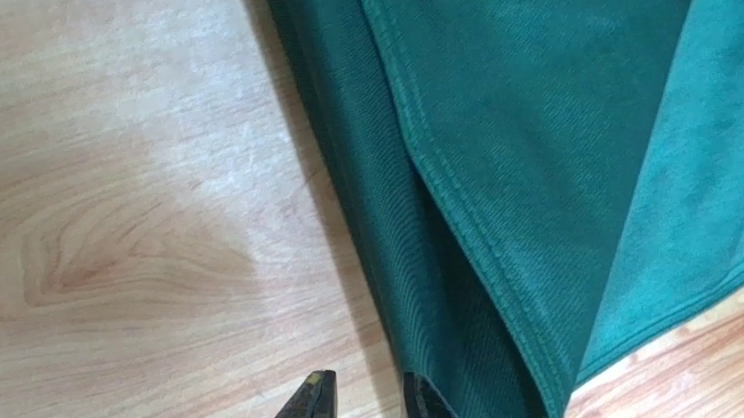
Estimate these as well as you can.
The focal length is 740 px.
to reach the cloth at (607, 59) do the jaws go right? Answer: Yes
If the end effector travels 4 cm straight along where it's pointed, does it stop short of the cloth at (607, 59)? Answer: Yes
